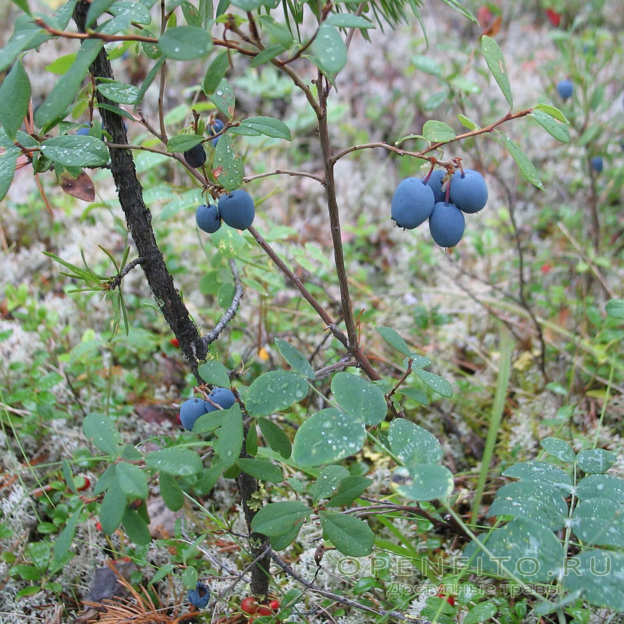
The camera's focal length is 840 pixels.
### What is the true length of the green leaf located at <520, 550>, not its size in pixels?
0.9 in

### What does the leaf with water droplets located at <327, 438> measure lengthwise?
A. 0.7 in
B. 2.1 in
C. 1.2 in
A

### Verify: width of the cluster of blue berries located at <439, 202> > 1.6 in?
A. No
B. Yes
A

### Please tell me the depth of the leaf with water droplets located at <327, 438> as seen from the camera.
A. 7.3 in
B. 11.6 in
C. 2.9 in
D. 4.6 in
A

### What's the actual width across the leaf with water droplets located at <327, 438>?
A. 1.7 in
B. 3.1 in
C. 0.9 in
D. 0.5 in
D

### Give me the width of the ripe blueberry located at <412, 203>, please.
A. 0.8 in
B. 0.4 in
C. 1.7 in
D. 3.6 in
B

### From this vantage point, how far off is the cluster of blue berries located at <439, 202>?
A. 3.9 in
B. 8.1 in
B

